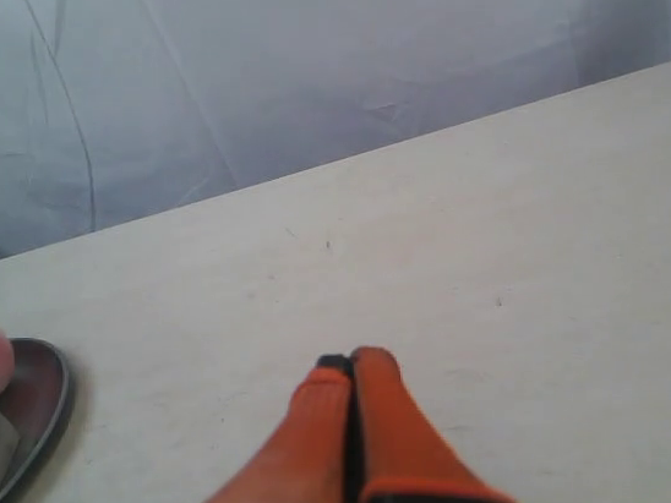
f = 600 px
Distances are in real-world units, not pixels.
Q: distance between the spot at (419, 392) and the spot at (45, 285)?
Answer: It's about 48.0 centimeters.
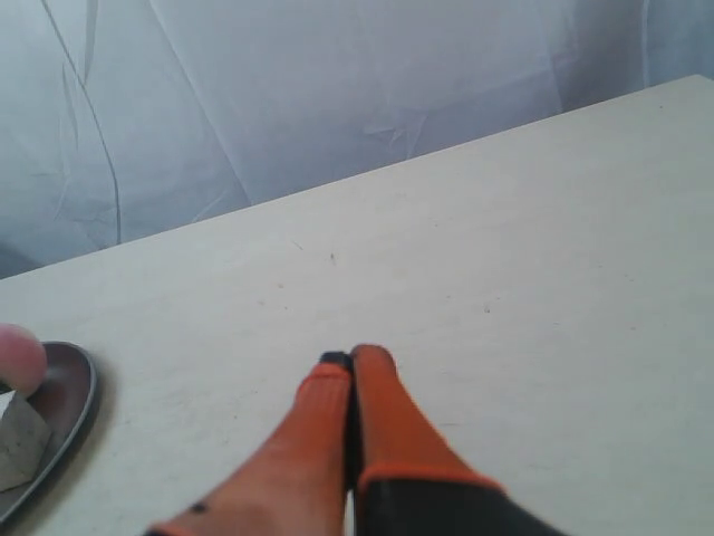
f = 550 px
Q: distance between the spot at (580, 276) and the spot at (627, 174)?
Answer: It's about 15.4 centimeters.
